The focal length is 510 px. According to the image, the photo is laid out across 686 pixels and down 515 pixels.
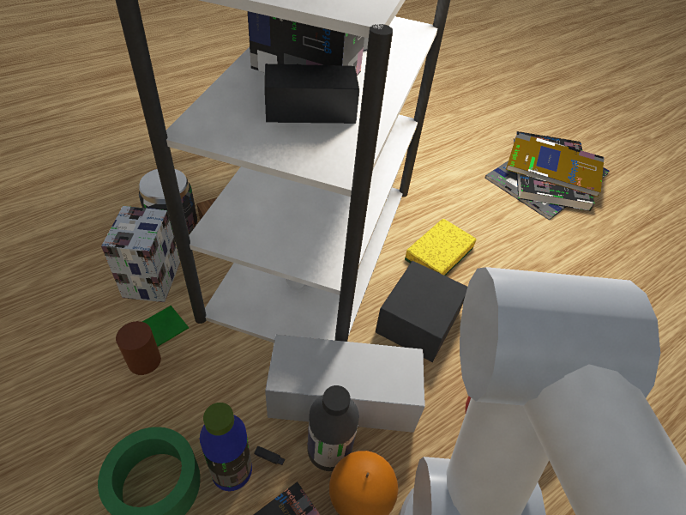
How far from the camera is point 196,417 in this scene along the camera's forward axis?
0.682 meters

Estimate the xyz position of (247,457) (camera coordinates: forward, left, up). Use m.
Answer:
(0.592, 0.110, -0.231)

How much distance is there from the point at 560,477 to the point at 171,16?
59.16 inches

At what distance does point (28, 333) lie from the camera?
0.747 meters

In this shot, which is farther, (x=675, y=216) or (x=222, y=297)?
(x=675, y=216)

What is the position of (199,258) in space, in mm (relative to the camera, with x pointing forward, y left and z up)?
(864, 241, -2)

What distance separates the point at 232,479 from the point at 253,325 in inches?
9.27

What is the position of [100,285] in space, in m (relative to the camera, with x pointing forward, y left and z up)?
(0.813, 0.383, -0.044)

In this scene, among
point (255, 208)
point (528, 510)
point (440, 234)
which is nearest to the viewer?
point (528, 510)

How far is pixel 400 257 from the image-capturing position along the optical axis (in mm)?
900

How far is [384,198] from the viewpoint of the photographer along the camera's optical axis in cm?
74.3

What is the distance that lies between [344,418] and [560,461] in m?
0.271

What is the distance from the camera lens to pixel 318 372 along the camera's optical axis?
0.652m

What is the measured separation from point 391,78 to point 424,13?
1.077 meters

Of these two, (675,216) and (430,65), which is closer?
(430,65)

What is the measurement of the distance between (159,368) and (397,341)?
0.347m

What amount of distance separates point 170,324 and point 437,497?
1.534 ft

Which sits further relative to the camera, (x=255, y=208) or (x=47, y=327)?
(x=47, y=327)

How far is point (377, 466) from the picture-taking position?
0.586 metres

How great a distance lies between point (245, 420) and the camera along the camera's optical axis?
26.97 inches

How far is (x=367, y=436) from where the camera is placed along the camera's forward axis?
2.239ft

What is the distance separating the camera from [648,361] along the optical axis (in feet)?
1.121

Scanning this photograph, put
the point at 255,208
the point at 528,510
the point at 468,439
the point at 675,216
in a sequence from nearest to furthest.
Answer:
the point at 468,439, the point at 528,510, the point at 255,208, the point at 675,216
